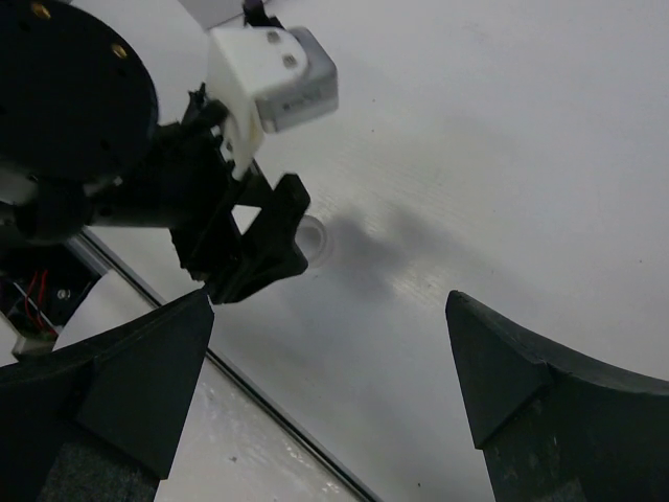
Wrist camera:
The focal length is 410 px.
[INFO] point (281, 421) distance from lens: 346 mm
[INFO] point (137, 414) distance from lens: 97 mm
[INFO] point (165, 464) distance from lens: 112 mm
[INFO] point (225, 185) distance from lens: 217 mm
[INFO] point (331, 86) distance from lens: 191 mm
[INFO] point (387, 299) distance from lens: 345 mm
